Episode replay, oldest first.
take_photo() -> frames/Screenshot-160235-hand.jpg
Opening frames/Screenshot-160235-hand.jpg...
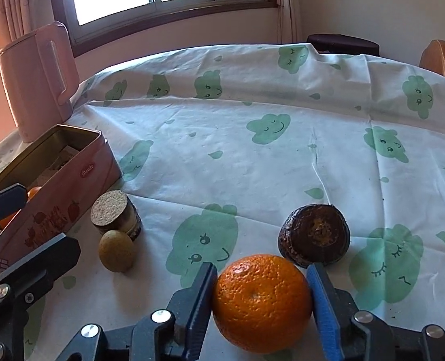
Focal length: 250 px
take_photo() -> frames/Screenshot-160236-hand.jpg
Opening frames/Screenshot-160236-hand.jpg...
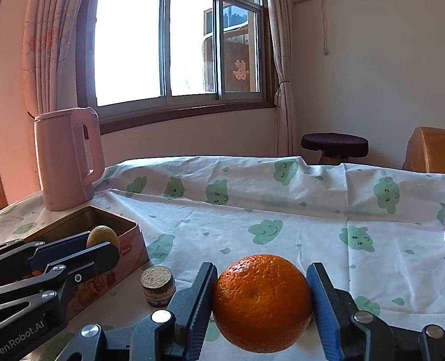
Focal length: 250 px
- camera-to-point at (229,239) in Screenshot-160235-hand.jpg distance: 6.2 inches.
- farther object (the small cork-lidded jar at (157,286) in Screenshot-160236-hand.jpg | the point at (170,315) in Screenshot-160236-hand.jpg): The small cork-lidded jar at (157,286) in Screenshot-160236-hand.jpg.
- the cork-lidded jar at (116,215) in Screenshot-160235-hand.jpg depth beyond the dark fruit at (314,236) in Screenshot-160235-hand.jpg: 1.1 inches.
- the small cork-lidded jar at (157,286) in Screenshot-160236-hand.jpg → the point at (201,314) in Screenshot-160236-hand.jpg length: 5.7 inches.
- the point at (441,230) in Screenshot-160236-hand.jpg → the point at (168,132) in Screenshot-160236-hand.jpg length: 59.9 inches.
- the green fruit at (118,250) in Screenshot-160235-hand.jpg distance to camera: 5.6 inches.
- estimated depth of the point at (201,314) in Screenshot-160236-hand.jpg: 3.2 inches.
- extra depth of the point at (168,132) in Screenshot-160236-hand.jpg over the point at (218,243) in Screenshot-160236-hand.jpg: 49.3 inches.
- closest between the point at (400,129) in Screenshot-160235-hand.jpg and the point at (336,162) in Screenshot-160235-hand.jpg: The point at (336,162) in Screenshot-160235-hand.jpg.
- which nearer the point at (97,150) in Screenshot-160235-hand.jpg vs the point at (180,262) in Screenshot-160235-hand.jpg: The point at (180,262) in Screenshot-160235-hand.jpg.
